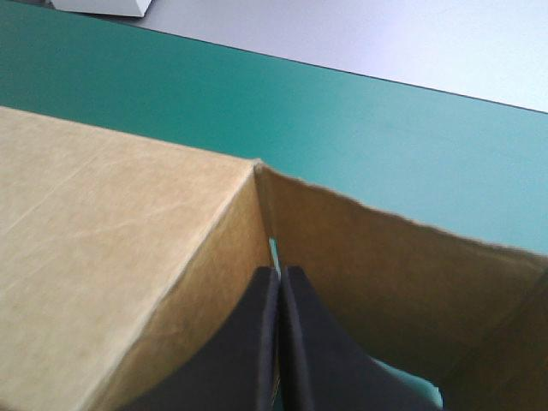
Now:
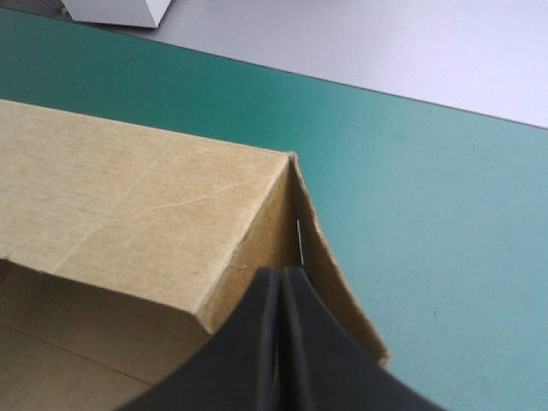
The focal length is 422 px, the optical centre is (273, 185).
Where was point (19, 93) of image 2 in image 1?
out of view
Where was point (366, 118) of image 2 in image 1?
[358, 106]
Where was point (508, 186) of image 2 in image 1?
[509, 176]
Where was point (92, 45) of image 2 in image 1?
[73, 33]
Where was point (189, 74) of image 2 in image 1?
[173, 62]
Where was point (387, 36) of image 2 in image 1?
[382, 19]
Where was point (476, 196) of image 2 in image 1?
[475, 187]
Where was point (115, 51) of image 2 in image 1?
[97, 39]
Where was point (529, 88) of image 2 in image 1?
[533, 72]
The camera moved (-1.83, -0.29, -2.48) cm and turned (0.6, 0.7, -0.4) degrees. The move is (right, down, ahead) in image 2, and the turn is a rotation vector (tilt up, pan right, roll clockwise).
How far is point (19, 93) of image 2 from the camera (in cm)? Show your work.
In image 1: out of view, so can't triangulate
Depth by eye ≈ 52.3 cm
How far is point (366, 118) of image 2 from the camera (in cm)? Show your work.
In image 1: (358, 106)
Lens distortion: small
Without the rotation = (358, 106) rotated by (-0.6, -0.7, 0.4) degrees = (353, 111)
Disparity in x = 353 − 366 = -13 px
Pixels from centre = 353 − 273 = 80 px
Depth = (focal length × move right − pixels from centre × move ahead) / disparity = (422 × (-1.83) − 80 × (-2.48)) / (-13) = (-772.26 − (-198.4)) / (-13) = -573.86 / (-13) = 44.1 cm
